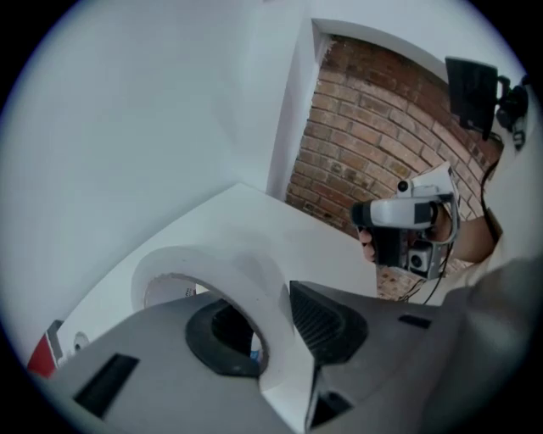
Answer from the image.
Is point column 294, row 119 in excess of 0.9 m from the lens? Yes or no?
No
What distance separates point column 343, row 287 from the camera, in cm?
Approximately 29.0 cm
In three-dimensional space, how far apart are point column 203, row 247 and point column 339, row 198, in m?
Approximately 0.612 m
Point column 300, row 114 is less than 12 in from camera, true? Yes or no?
No
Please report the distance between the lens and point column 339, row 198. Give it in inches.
Approximately 23.1 in
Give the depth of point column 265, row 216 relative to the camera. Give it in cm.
Approximately 41.5 cm
